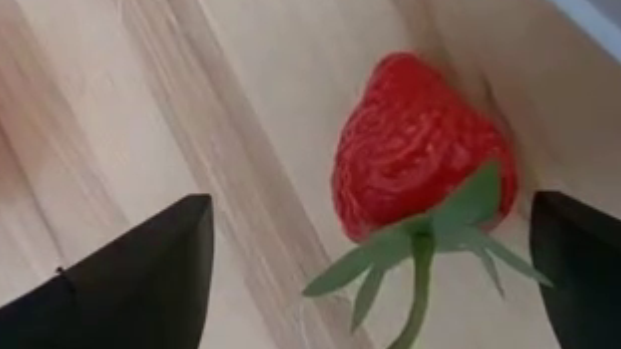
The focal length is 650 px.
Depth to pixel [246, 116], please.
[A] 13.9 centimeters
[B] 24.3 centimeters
A
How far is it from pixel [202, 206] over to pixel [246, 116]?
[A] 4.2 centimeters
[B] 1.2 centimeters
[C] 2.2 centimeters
A
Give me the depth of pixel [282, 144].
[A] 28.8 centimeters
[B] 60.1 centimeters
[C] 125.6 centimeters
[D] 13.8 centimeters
D
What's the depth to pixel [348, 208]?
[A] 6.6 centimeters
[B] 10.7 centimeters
B
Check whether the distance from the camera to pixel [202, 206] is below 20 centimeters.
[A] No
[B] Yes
B
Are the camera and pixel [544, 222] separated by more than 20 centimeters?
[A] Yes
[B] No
B
